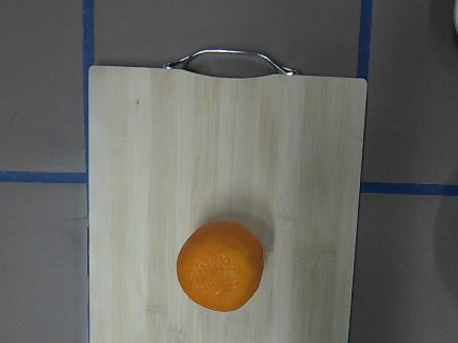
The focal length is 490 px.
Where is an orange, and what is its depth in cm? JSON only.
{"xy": [219, 265], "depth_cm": 38.4}
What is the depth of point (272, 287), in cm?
45.6
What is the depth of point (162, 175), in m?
0.438
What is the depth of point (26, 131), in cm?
44.0
